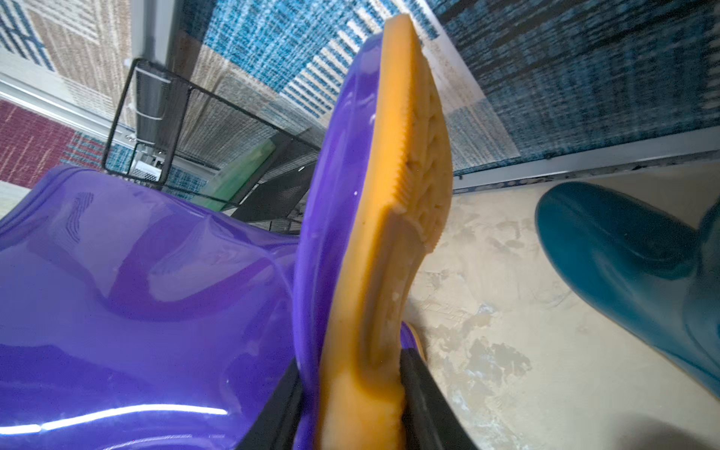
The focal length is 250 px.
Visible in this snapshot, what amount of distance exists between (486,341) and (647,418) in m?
0.123

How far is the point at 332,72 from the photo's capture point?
0.289 m

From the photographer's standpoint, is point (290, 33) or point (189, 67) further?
point (189, 67)

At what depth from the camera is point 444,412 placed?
65mm

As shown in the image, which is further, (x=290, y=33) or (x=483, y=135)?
(x=483, y=135)

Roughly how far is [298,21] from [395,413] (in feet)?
0.955

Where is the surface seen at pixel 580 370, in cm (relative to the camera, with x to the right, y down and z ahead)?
(20.4, 12.5, 22.9)

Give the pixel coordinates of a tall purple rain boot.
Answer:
(156, 291)

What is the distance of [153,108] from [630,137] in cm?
59.0

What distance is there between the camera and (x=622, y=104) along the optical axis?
23.7 cm

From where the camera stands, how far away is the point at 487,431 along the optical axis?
266 millimetres

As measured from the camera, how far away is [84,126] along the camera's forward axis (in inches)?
20.57

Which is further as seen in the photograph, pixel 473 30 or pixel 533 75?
pixel 533 75

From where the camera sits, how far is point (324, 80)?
301 mm

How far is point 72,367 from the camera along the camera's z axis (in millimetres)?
101

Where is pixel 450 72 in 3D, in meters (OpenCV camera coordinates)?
(0.095, -0.140, 0.253)

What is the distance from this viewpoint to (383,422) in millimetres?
66

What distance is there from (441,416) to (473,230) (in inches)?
12.32
